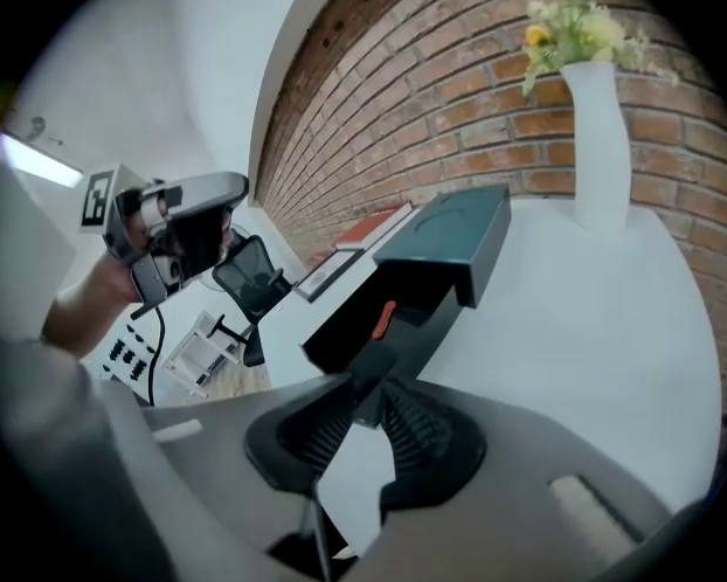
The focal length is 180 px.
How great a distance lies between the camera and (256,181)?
150.8 cm

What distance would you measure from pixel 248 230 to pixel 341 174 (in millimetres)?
2144

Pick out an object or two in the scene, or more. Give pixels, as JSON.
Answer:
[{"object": "box", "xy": [344, 333]}]

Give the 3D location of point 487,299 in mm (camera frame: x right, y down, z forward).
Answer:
(154, 11, 190)

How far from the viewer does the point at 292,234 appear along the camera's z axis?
1.899 metres

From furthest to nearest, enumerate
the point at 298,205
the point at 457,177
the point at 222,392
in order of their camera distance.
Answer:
the point at 222,392 > the point at 298,205 > the point at 457,177

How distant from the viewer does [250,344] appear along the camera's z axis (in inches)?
42.44

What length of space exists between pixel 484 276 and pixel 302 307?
38.0 centimetres

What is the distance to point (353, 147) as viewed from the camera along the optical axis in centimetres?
53.1

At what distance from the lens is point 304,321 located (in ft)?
1.187

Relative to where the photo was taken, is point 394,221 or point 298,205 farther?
point 298,205

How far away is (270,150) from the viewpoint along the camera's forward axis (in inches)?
35.68

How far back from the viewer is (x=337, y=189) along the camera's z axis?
30.76 inches

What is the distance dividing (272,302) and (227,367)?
163.3 cm

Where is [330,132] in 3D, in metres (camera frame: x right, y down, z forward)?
(-0.134, -0.610, 0.537)

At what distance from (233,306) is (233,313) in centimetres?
10.9

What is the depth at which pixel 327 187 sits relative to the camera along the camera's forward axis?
0.817 m

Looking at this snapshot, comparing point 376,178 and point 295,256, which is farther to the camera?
point 295,256
